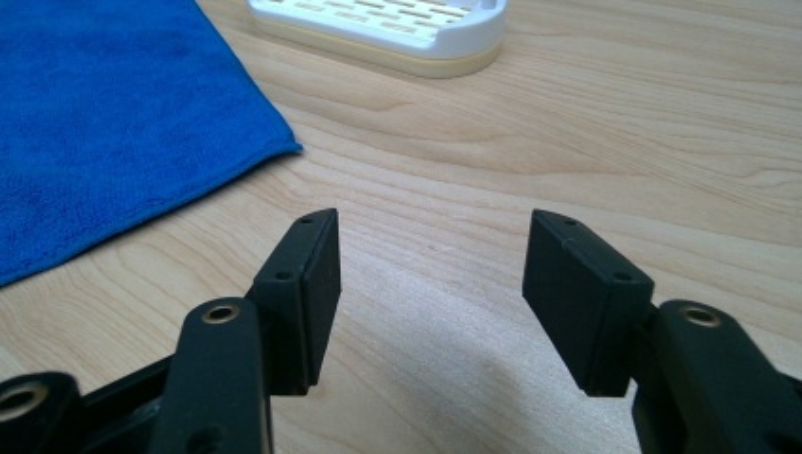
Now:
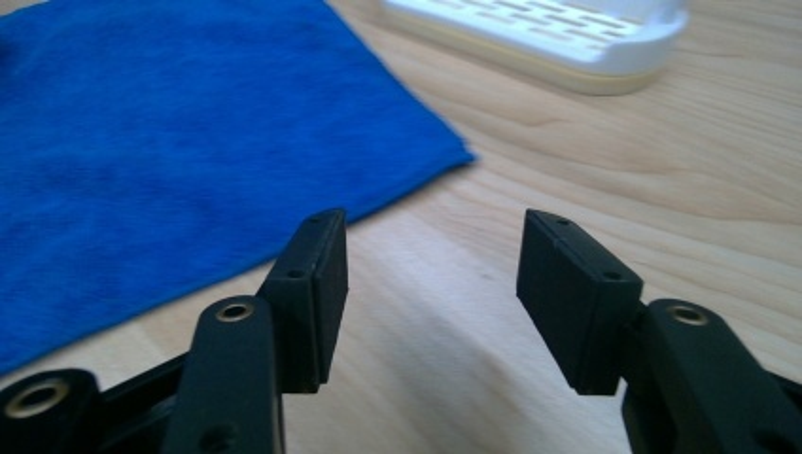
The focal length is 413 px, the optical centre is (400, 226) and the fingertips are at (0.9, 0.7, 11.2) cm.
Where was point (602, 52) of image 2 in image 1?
[435, 37]
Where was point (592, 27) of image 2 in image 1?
[438, 17]
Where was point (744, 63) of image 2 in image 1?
[571, 40]
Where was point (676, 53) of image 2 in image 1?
[515, 36]
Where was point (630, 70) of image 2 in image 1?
[465, 53]
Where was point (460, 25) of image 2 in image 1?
[319, 26]
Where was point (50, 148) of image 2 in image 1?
out of view
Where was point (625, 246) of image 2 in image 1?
[447, 206]
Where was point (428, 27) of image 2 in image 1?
[292, 30]
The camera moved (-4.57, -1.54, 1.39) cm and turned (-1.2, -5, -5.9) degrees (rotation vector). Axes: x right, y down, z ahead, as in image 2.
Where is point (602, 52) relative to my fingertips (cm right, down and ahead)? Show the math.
Match in image 1: (435, 37)
Lens distortion: small
With the camera's turn undone = (435, 37) rotated by (1.2, 5, 5.9) degrees = (492, 30)
Disparity in x = 492 - 602 = -110 px
Pixels from centre = 492 - 400 = 92 px
Depth = (focal length * move right - pixels from centre * move ahead) / disparity = (413 * (-4.57) - 92 * 1.39) / (-110) = (-1887.41 - 127.88) / (-110) = -2015.29 / (-110) = 18.3 cm
Right of the camera ~ 9.1 cm
Down from the camera ~ -7.9 cm
From the fingertips = (right, down, depth) - fingertips = (9.1, -7.9, 18.3) - (0.9, 0.7, 11.2) = (8.2, -8.6, 7.1) cm
Between the fingers? no
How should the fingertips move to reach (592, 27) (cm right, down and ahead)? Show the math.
Match in image 1: (438, 17)
Lens distortion: small
With the camera's turn undone = (438, 17) rotated by (1.2, 5, 5.9) degrees = (498, 10)
Disparity in x = 498 - 592 = -94 px
Pixels from centre = 498 - 400 = 98 px
Depth = (focal length * move right - pixels from centre * move ahead) / disparity = (413 * (-4.57) - 98 * 1.39) / (-94) = (-1887.41 - 136.22) / (-94) = -2023.63 / (-94) = 21.5 cm
Right of the camera ~ 10.2 cm
Down from the camera ~ -10.5 cm
From the fingertips = (right, down, depth) - fingertips = (10.2, -10.5, 21.5) - (0.9, 0.7, 11.2) = (9.3, -11.2, 10.3) cm
Between the fingers? no
